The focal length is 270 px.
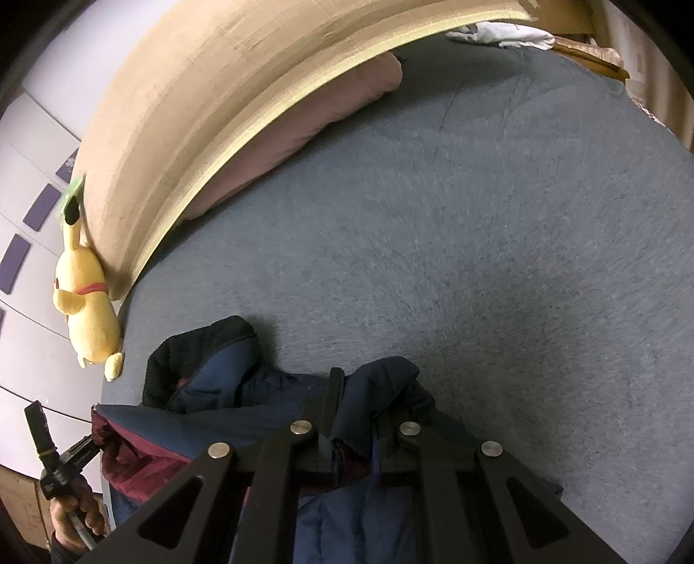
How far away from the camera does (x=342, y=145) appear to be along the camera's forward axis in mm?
331

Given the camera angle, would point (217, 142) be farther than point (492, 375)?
Yes

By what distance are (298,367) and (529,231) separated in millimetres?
219

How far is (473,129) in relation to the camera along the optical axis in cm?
23.6

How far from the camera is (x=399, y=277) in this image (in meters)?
0.207

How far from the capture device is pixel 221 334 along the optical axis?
0.231 metres

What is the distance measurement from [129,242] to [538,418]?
2.255 feet

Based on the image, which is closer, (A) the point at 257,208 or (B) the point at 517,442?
(B) the point at 517,442

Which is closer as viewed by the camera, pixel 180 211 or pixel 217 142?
pixel 217 142

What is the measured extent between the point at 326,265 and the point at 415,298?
0.094 metres

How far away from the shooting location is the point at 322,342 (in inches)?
8.47

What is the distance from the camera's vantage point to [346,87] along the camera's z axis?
0.284 m

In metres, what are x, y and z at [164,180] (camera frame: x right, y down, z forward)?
(-0.300, -0.205, 0.313)

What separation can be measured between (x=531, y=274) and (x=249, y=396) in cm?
23.1

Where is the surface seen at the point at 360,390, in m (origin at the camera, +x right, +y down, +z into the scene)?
(0.003, 0.031, 0.096)

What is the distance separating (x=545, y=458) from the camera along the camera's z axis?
0.355 feet

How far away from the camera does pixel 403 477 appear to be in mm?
69

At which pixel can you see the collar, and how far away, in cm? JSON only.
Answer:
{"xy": [195, 347], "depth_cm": 24.6}
